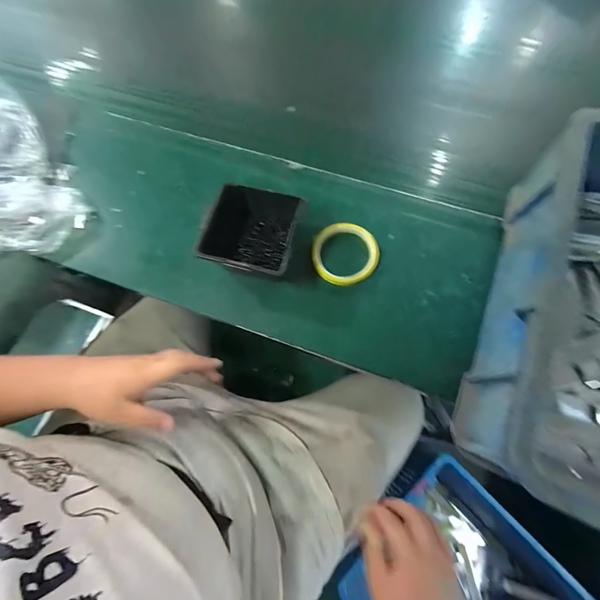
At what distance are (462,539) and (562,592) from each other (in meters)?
0.250

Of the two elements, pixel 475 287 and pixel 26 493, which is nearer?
pixel 26 493

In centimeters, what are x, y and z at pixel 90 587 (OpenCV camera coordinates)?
(-13.1, 17.9, 17.8)

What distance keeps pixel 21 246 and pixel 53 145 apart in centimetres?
21.2

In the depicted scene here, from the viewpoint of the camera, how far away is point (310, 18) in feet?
3.008

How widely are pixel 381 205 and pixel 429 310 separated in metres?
0.178

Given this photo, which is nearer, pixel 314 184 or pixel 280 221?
pixel 280 221

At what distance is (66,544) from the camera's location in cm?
19.5

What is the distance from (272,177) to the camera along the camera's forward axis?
46.6cm

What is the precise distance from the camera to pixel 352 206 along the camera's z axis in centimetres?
44.9

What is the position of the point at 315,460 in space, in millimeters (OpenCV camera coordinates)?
(22, 234, 418)

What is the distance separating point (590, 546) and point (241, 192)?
135.8cm

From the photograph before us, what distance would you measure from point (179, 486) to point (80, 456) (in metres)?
0.100

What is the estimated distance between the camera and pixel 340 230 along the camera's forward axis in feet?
1.365

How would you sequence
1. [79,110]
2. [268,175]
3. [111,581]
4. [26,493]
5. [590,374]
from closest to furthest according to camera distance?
[111,581] < [26,493] < [590,374] < [268,175] < [79,110]

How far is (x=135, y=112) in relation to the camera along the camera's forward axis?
0.546 meters

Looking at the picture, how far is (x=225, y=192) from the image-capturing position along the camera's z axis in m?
0.413

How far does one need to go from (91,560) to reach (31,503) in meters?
0.063

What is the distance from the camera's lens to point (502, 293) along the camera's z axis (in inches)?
14.93

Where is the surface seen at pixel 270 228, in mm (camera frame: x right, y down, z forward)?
(-44, -104, 417)

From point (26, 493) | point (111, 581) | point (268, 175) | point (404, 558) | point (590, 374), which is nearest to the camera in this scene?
point (111, 581)

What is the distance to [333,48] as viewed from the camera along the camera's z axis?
1066mm

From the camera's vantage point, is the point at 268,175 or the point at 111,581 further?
the point at 268,175
